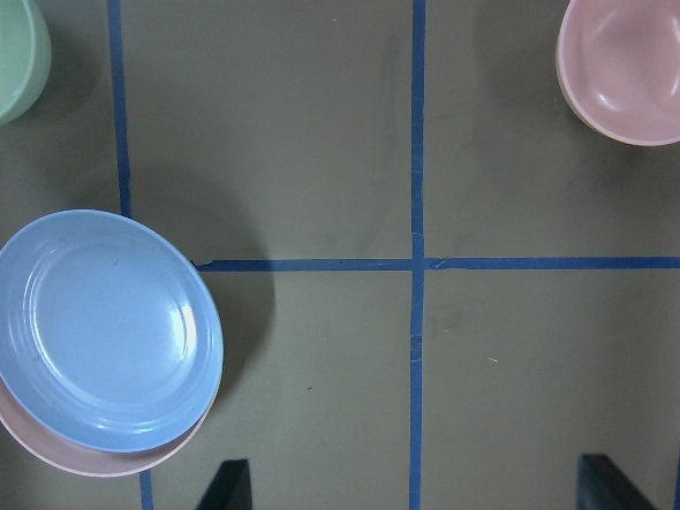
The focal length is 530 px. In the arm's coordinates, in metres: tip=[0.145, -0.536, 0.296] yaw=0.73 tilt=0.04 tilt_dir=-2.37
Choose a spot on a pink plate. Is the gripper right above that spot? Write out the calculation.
Pink plate: at (647, 69)
Where the gripper would land: (400, 310)
Offset right in the picture ≈ 0.197 m
Offset up in the picture ≈ 0.193 m
Picture right, in the arm's axes = (cos(yaw), sin(yaw)) = (cos(0.73), sin(0.73)) = (0.745, 0.667)
Picture up, in the arm's axes = (-sin(yaw), cos(yaw)) = (-0.667, 0.745)
Move = offset right · picture right + offset up · picture up = 0.197 · (0.745, 0.667) + 0.193 · (-0.667, 0.745) = (0.018, 0.275) m
Target = tip + move = (0.145, -0.536) + (0.018, 0.275) = (0.163, -0.261) m
Length of the move = √(0.018² + 0.275²) = 0.276 m
Lined up (within 0.02 m)? 0.276 ≥ 0.02, so no
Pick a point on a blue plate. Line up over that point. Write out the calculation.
Blue plate: at (111, 336)
Where the gripper would land: (400, 310)
Offset right in the picture ≈ -0.246 m
Offset up in the picture ≈ -0.017 m
Picture right, in the arm's axes = (cos(yaw), sin(yaw)) = (cos(0.73), sin(0.73)) = (0.745, 0.667)
Picture up, in the arm's axes = (-sin(yaw), cos(yaw)) = (-0.667, 0.745)
Move = offset right · picture right + offset up · picture up = -0.246 · (0.745, 0.667) + (-0.017) · (-0.667, 0.745) = (-0.172, -0.177) m
Target = tip + move = (0.145, -0.536) + (-0.172, -0.177) = (-0.027, -0.713) m
Length of the move = √((-0.172)² + (-0.177)²) = 0.247 m
Lined up before moving (within 0.02 m)? 0.247 ≥ 0.02, so no
